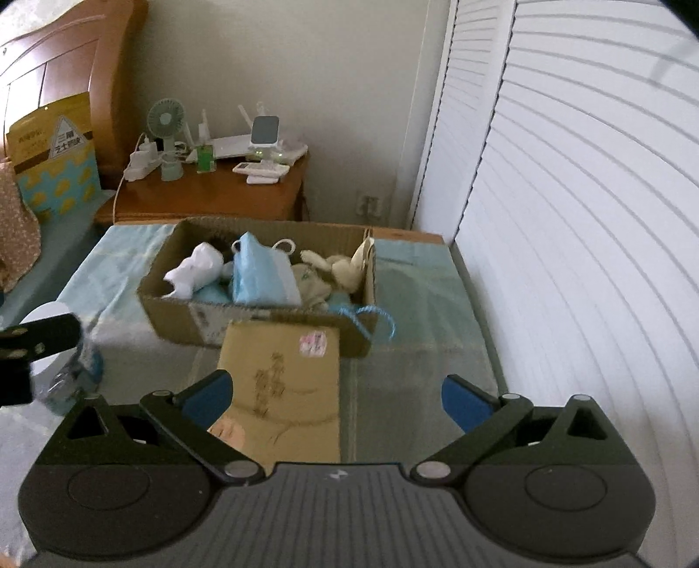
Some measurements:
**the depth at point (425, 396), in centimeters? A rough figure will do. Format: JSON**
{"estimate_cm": 29}

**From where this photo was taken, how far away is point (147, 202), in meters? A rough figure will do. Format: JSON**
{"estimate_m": 0.63}

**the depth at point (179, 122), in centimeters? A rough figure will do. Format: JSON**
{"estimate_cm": 63}

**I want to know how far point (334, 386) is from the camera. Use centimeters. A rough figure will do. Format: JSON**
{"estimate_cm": 23}

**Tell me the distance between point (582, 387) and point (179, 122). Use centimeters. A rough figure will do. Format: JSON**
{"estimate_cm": 88}

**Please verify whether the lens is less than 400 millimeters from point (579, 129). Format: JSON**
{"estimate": true}

